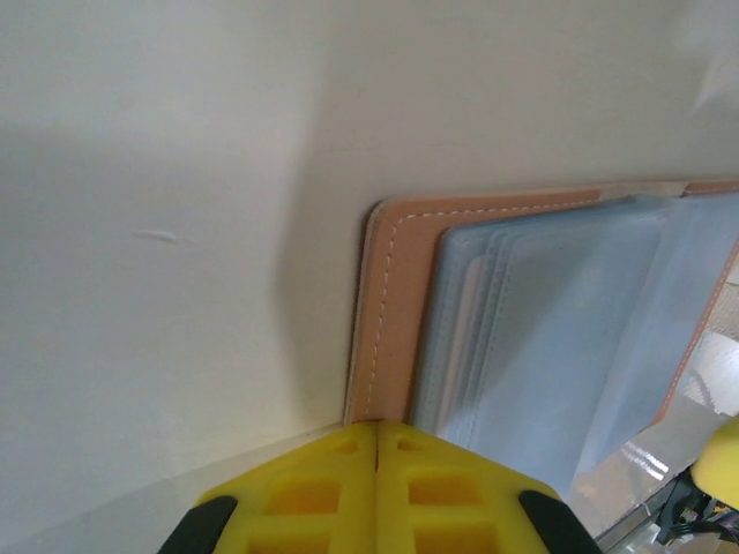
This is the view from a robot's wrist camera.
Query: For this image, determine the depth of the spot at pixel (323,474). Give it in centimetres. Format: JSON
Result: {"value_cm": 7}
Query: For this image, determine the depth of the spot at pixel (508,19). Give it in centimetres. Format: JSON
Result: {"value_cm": 7}
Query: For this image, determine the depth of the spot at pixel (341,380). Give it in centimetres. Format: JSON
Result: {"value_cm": 8}
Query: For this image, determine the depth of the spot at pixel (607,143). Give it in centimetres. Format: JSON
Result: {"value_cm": 10}
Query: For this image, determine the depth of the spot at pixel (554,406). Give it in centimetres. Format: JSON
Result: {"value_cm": 12}
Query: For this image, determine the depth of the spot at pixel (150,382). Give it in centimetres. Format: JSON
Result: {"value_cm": 6}
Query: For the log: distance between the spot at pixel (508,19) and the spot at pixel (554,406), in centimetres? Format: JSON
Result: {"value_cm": 9}
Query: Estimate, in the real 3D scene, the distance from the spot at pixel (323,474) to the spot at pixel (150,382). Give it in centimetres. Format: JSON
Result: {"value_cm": 3}
